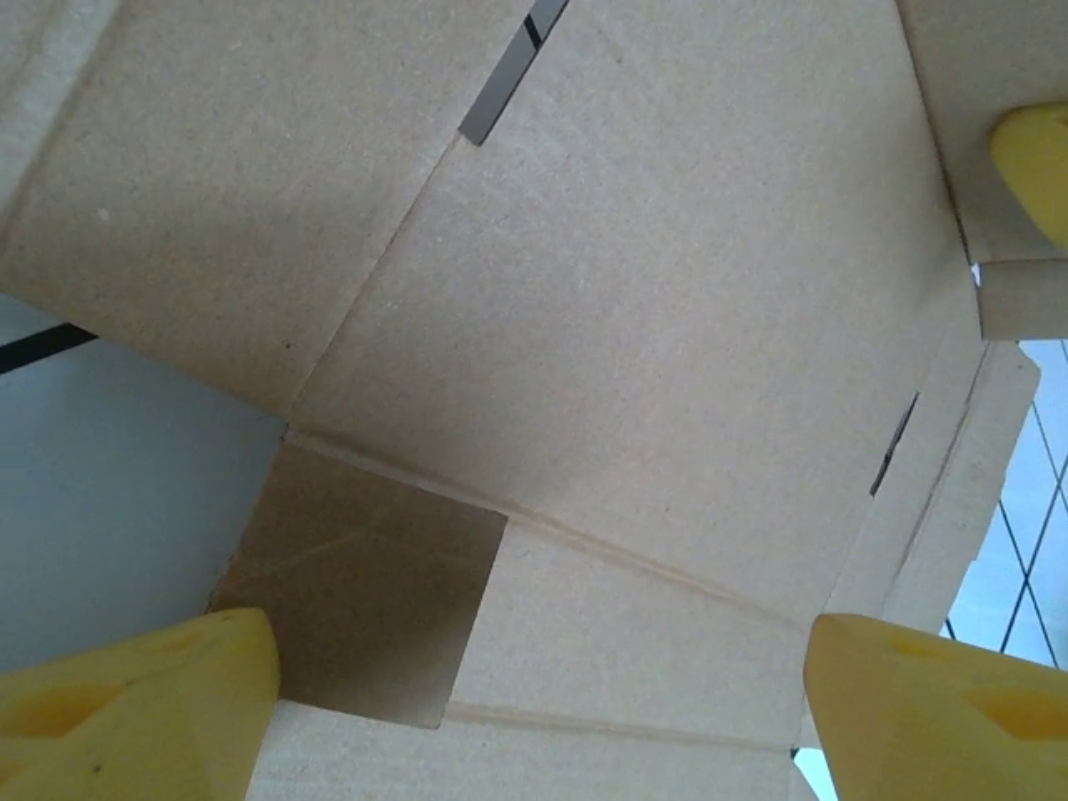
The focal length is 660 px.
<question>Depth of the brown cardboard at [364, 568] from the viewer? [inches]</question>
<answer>It's roughly 3.9 in from the lens.</answer>
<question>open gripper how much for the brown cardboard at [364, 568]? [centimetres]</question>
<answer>I'd estimate 3.8 cm.</answer>
